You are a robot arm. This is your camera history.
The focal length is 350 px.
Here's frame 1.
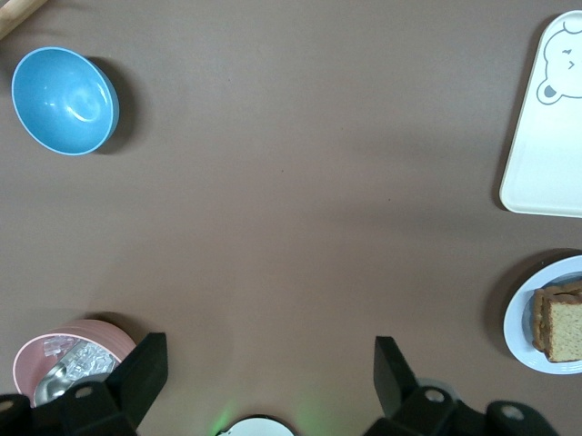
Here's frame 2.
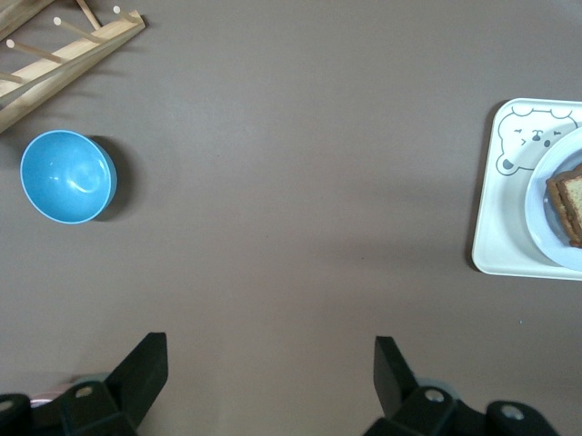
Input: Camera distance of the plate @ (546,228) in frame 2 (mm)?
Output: 515 millimetres
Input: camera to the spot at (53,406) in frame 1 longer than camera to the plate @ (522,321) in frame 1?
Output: No
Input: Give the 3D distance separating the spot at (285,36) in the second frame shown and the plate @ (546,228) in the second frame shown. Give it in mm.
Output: 476 millimetres
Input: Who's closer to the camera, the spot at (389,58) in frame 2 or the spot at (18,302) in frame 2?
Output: The spot at (389,58) in frame 2
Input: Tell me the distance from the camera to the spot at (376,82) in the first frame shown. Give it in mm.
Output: 485 millimetres
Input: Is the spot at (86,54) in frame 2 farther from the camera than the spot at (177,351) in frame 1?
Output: No
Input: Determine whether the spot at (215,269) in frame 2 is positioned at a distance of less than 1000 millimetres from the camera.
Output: Yes
